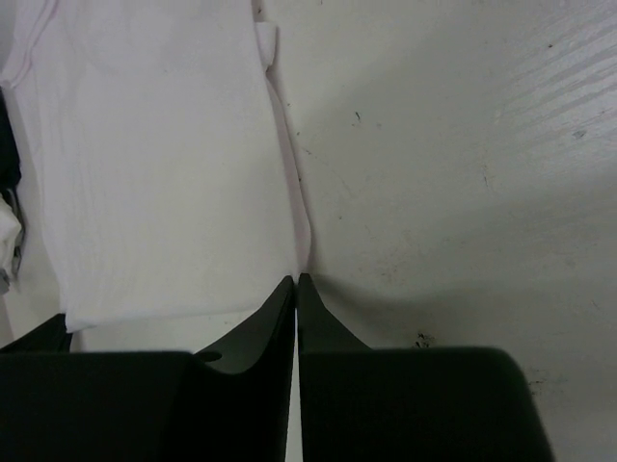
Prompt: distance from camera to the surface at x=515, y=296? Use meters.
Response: ~0.104 meters

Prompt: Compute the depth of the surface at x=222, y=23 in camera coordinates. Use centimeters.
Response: ~16.5 centimeters

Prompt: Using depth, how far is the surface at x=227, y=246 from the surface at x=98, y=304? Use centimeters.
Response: ~18.3 centimeters

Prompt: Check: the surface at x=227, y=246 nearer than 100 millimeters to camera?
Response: Nope

